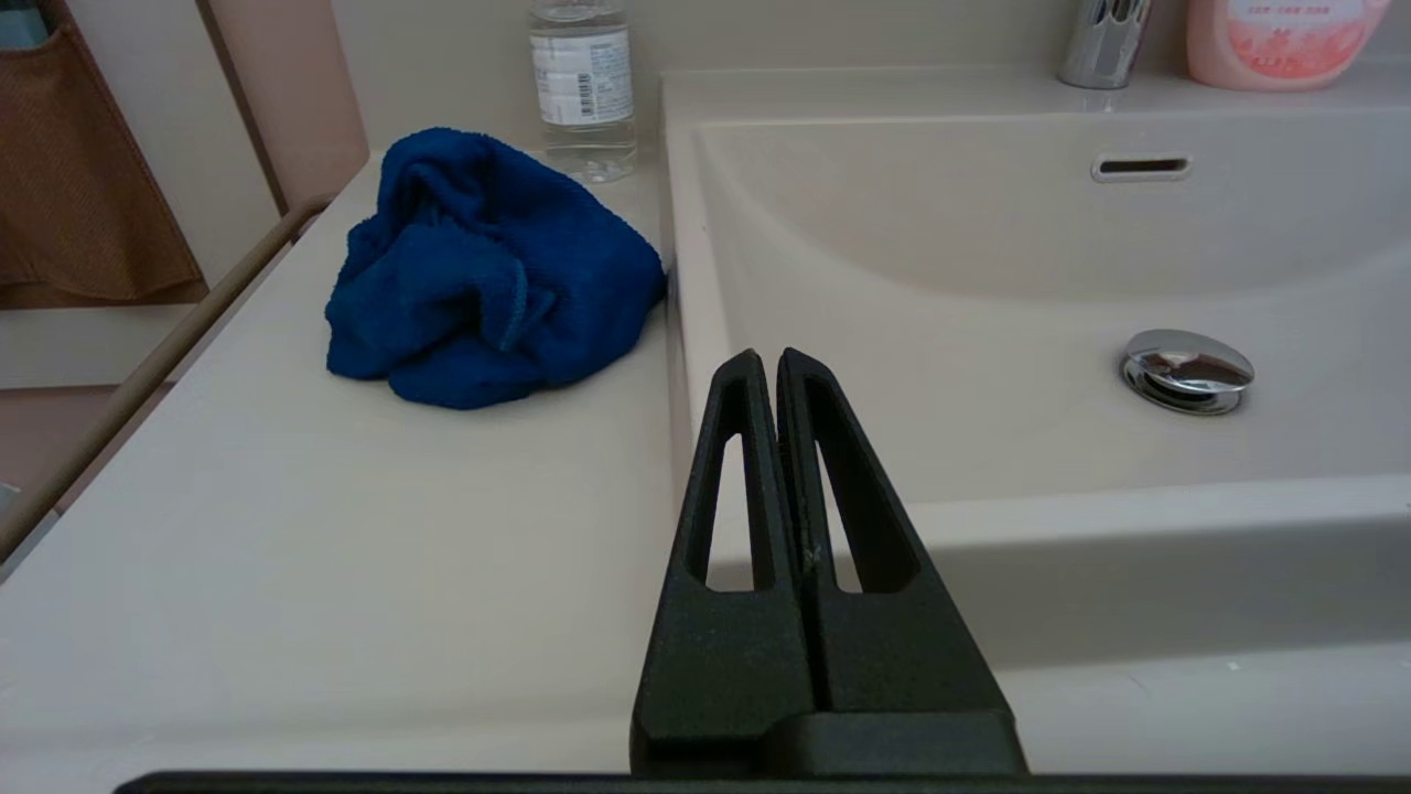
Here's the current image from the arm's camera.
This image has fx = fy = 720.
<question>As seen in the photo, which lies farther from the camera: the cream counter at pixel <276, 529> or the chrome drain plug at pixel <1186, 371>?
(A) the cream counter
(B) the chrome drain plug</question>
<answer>(B)</answer>
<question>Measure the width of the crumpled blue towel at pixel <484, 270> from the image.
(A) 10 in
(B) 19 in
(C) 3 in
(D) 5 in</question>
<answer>(D)</answer>
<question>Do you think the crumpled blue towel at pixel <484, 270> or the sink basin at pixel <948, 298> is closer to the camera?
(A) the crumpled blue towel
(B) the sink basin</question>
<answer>(A)</answer>
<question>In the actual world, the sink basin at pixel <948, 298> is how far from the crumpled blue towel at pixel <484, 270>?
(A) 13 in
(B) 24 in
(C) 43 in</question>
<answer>(A)</answer>
